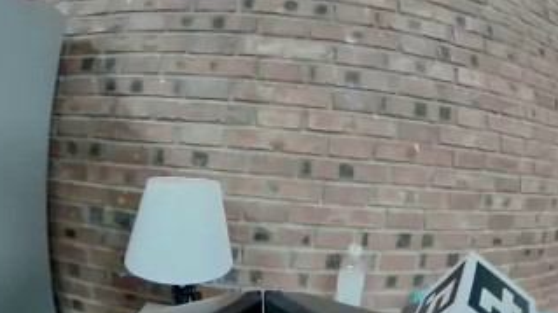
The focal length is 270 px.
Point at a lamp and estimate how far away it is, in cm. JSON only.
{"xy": [179, 245], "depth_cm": 43.7}
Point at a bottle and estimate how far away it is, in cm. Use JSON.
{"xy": [350, 278], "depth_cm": 59.6}
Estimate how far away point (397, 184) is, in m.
0.64
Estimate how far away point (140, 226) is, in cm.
45.2
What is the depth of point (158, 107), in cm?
63.0
